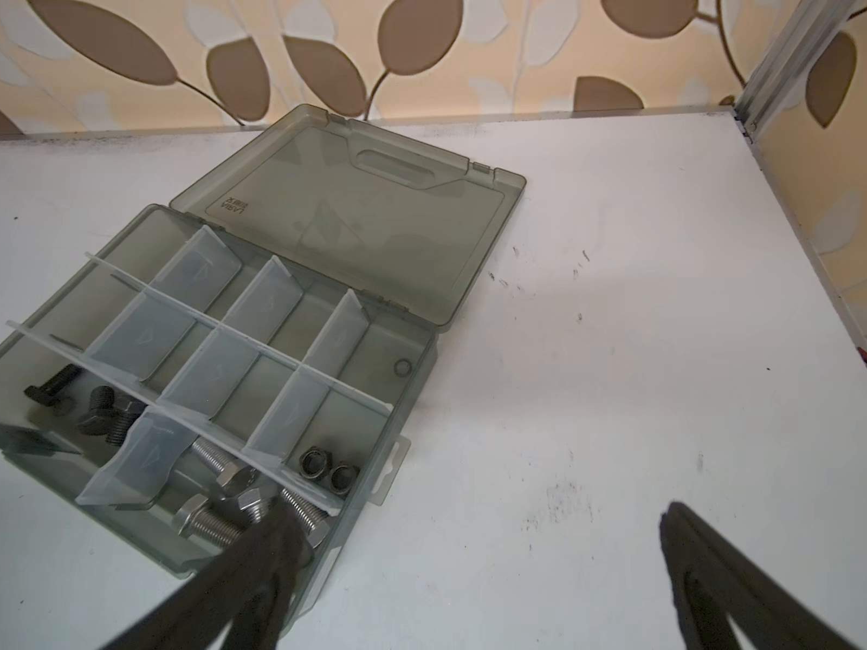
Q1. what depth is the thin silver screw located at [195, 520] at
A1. Roughly 24.7 cm.

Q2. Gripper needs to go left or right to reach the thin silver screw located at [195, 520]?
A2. The thin silver screw located at [195, 520]? left.

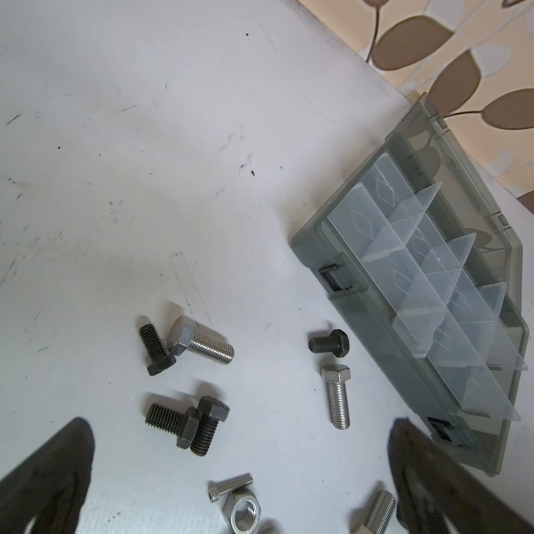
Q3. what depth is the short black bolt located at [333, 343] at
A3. Roughly 27.6 cm.

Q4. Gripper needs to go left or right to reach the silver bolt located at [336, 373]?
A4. The silver bolt located at [336, 373]? right.

